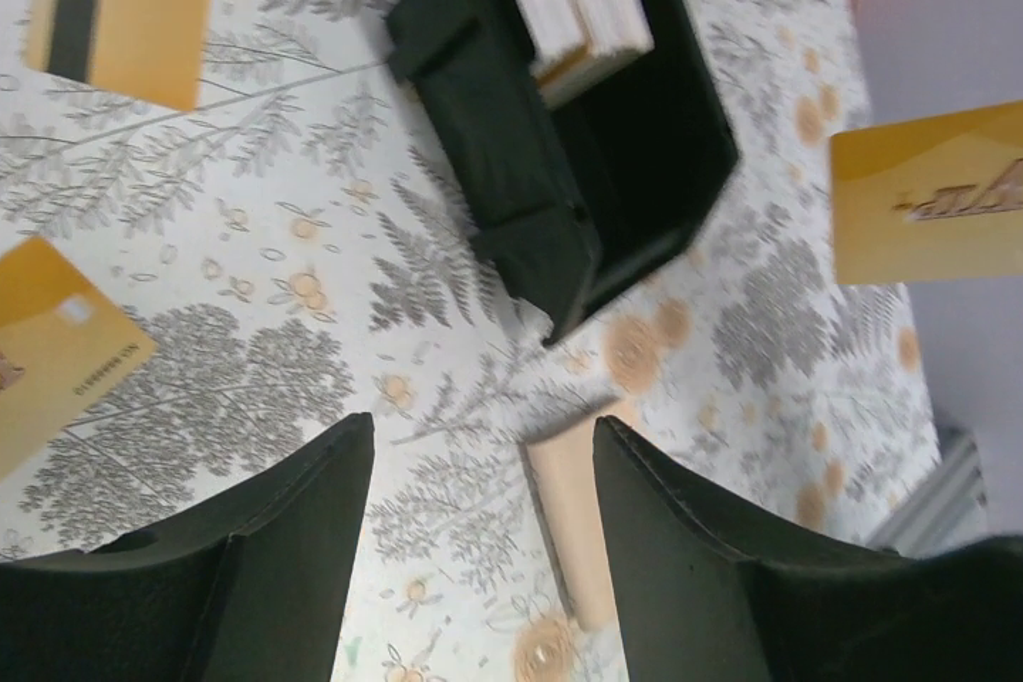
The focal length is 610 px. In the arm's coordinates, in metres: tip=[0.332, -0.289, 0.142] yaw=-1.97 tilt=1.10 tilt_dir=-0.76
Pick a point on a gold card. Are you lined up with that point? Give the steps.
Gold card: pixel (10, 354)
Where the gripper would land if lowered vertically: (308, 421)
Error right in the image ~ -0.102 m
Error up in the image ~ 0.022 m
Image right, in the arm's axes = (cos(yaw), sin(yaw)) = (cos(-1.97), sin(-1.97)) = (-0.389, -0.921)
Image up, in the arm's axes = (-sin(yaw), cos(yaw)) = (0.921, -0.389)
Move = error right * image right + error up * image up = -0.102 * (-0.389, -0.921) + 0.022 * (0.921, -0.389) = (0.060, 0.085) m
Target = tip + move = (0.332, -0.289) + (0.060, 0.085) = (0.392, -0.204) m
Distance to move = sqrt(0.060**2 + 0.085**2) = 0.104 m
Lined up (within 0.02 m)? 0.104 >= 0.02, so no
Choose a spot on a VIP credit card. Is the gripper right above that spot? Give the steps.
VIP credit card: pixel (120, 46)
Where the gripper would land if lowered vertically: (308, 421)
Error right in the image ~ -0.078 m
Error up in the image ~ 0.138 m
Image right, in the arm's axes = (cos(yaw), sin(yaw)) = (cos(-1.97), sin(-1.97)) = (-0.389, -0.921)
Image up, in the arm's axes = (-sin(yaw), cos(yaw)) = (0.921, -0.389)
Move = error right * image right + error up * image up = -0.078 * (-0.389, -0.921) + 0.138 * (0.921, -0.389) = (0.157, 0.018) m
Target = tip + move = (0.332, -0.289) + (0.157, 0.018) = (0.489, -0.271) m
Distance to move = sqrt(0.157**2 + 0.018**2) = 0.158 m
Lined up (within 0.02 m)? 0.158 >= 0.02, so no
